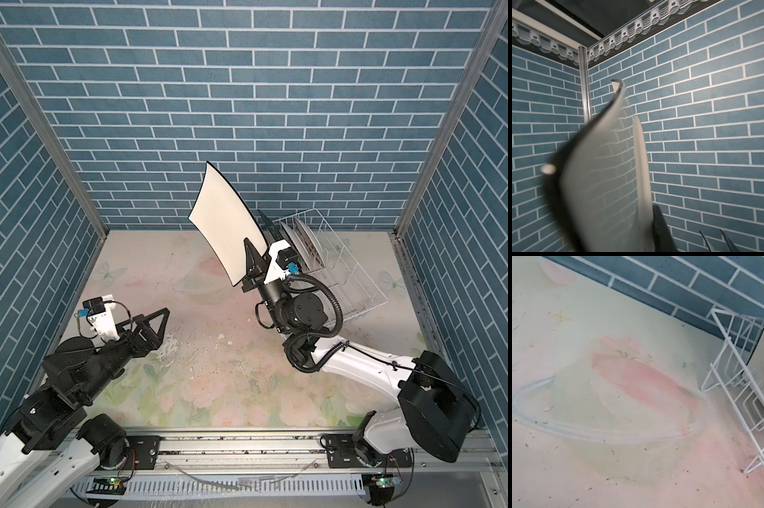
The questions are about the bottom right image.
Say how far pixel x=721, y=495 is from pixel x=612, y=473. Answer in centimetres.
~14.9cm
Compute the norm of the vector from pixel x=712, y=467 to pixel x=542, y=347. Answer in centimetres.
My estimate is 26.6cm.
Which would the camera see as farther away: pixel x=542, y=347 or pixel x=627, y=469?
The farther one is pixel x=542, y=347.
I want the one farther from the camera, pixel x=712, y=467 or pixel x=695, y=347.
pixel x=695, y=347
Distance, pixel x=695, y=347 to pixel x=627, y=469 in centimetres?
About 28.5cm, straight-line.
